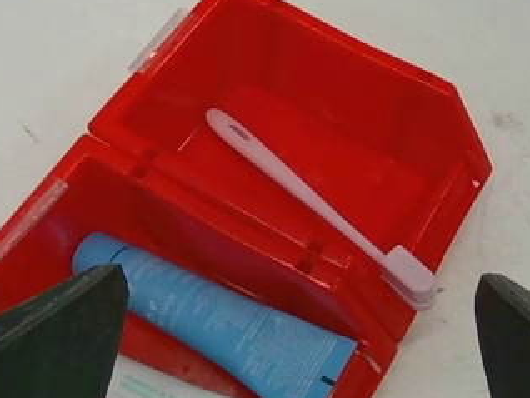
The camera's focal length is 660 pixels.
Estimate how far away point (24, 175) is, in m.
0.380
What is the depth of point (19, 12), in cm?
43.0
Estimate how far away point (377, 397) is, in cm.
34.2
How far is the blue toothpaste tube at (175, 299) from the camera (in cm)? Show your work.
True span ≈ 14.5 cm
Edge pixels: (79, 246), (333, 386)
Apparent span = √((333 - 79)² + (386 - 246)²) = 290 px
Distance = focal length × true span / apparent span = 660 × 14.5 / 290 = 33.0 cm
